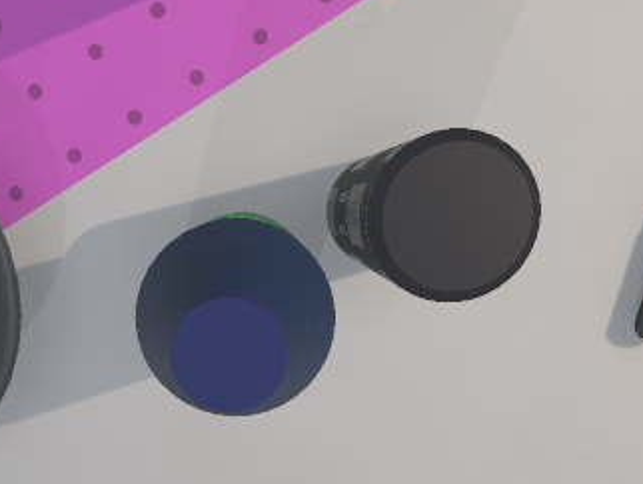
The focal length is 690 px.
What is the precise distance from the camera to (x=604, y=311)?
36.7cm

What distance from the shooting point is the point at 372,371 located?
14.08 inches

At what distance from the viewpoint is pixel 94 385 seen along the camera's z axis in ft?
1.129

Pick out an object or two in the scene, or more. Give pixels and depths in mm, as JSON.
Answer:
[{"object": "can", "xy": [438, 215], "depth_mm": 219}, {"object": "bottle", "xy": [234, 329], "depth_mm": 173}]

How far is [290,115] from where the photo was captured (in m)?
0.346

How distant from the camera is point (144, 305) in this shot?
8.54 inches

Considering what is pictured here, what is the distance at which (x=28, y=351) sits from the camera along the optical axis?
1.115ft

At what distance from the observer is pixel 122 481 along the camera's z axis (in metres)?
0.348

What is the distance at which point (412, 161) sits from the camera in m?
0.218
